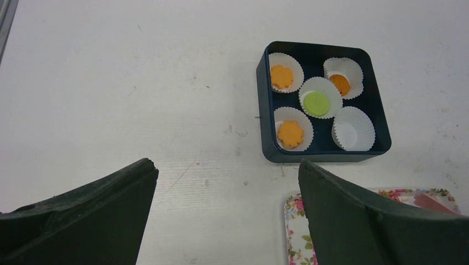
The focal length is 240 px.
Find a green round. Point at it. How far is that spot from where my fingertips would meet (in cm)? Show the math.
Where the fingertips would meet: at (224, 162), depth: about 14.9 cm
Green round: at (314, 101), depth: about 41.0 cm
Forward = object depth - fingertip depth = 41.0 - 14.9 = 26.1 cm
Right of the fingertips: about 14.5 cm
Down from the fingertips: about -7.5 cm
Total distance = sqrt(forward^2 + right^2 + down^2) = sqrt(26.1^2 + 14.5^2 + (-7.5)^2) = 30.8 cm
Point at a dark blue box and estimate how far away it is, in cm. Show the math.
Position in the image: (309, 53)
Edges: (259, 103), (381, 99)
Span in pixels = sqrt((381 - 259)^2 + (103 - 99)^2) = 122 px
True span: about 19.5 cm
Depth = focal length * true span / span in pixels = 240 * 19.5 / 122 = 38.4 cm
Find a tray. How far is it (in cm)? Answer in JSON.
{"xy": [300, 248], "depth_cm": 33.7}
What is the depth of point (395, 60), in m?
0.484
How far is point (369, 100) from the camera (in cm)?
39.8
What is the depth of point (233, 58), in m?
0.423
